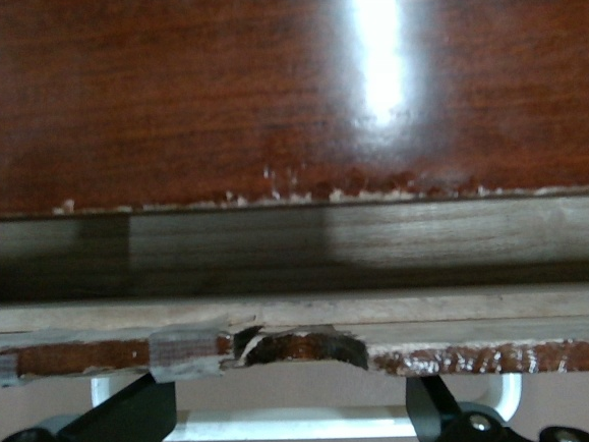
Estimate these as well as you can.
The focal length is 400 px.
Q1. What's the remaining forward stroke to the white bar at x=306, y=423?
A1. Approximately 1.5 centimeters.

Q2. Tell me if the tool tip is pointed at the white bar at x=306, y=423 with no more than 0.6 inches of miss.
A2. No.

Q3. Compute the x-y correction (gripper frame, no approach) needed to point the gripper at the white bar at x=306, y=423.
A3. 0.7 centimeters to the right, 3.1 centimeters down.

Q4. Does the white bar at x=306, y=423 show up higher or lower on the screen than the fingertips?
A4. Lower.

